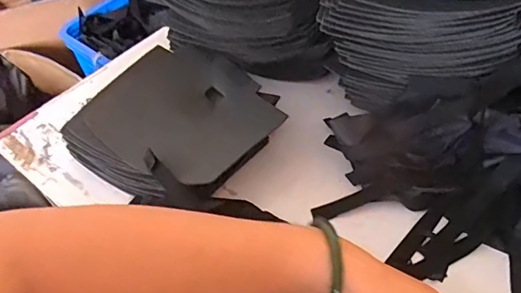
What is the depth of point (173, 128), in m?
0.58
